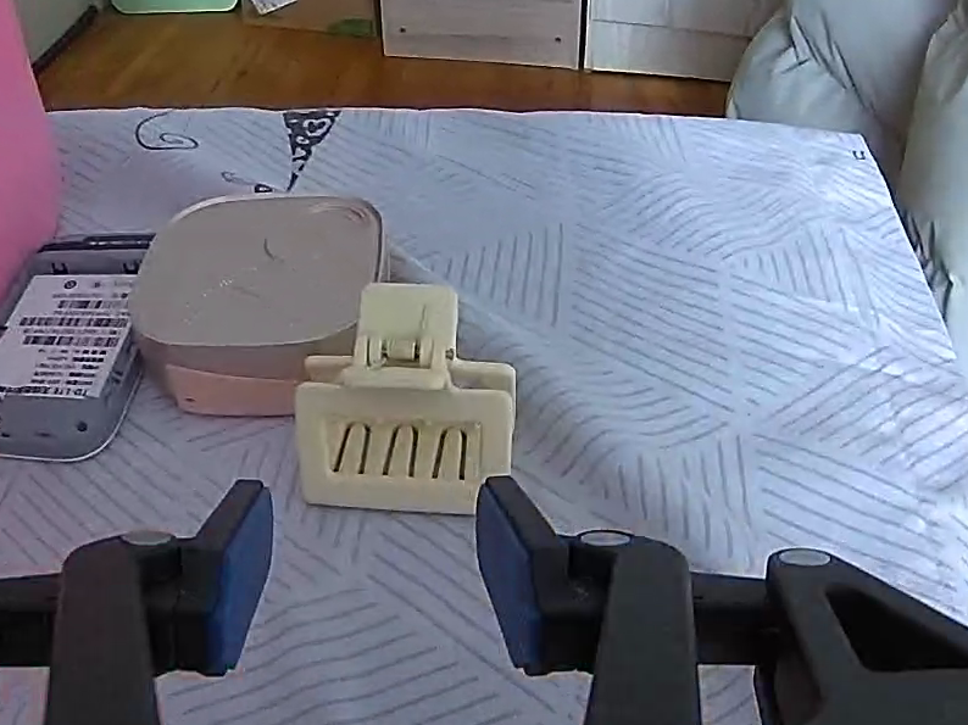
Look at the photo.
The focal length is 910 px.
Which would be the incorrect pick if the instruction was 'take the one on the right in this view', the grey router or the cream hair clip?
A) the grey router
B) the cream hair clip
A
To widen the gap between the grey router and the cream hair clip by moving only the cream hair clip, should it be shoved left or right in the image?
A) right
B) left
A
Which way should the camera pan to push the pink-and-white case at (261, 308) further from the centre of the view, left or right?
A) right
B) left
A
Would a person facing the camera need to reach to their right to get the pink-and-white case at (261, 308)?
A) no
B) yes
B
